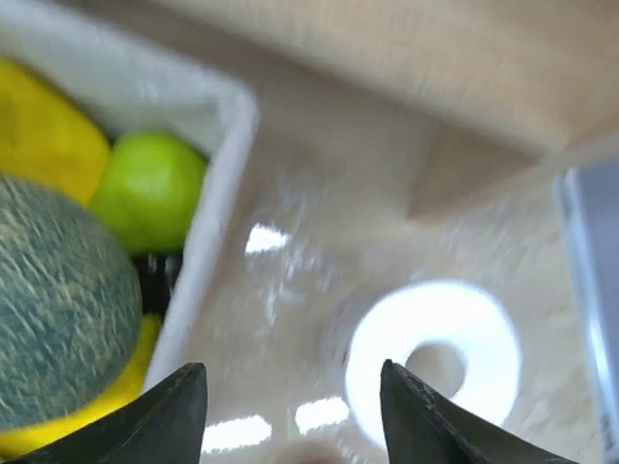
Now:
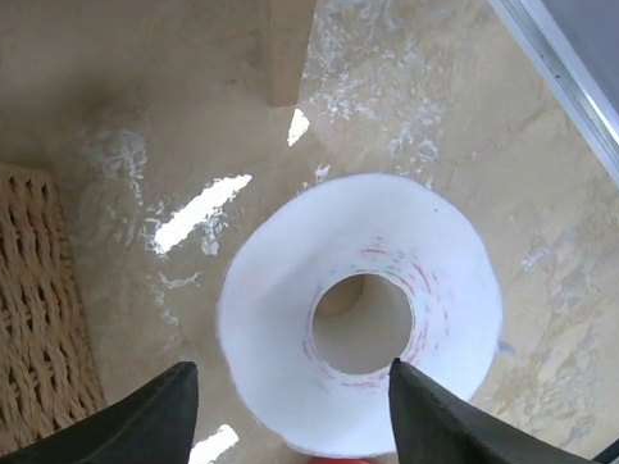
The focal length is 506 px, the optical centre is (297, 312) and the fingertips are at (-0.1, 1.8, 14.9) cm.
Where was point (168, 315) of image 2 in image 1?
[270, 312]
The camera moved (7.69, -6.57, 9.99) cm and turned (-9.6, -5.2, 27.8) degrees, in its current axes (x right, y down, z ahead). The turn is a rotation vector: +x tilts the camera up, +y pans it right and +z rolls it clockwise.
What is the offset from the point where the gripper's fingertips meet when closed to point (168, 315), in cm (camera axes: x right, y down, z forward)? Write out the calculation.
Match in image 1: (270, 312)
Lens distortion: small
Without the rotation = (270, 312) rotated by (9.6, 5.2, -27.8) degrees = (297, 232)
Parallax in x = 297 - 168 = 129 px
Pixels from centre = 297 - 297 = 0 px
Depth = (focal length × move right - pixels from centre × move ahead) / parallax = (506 × 7.69 - 0 × 9.99) / 129 = (3891.14 - 0) / 129 = 3891.14 / 129 = 30.2 cm
Right of the camera = (x - centre x) × depth / focal length = (168 - 297) × 30.2 / 506 = -7.7 cm
Down from the camera = (y - centre y) × depth / focal length = (315 - 312) × 30.2 / 506 = 0.2 cm
From the fingertips = (right, down, depth) - fingertips = (-7.7, 0.2, 30.2) - (-0.1, 1.8, 14.9) = (-7.6, -1.6, 15.3) cm
Between the fingers? no
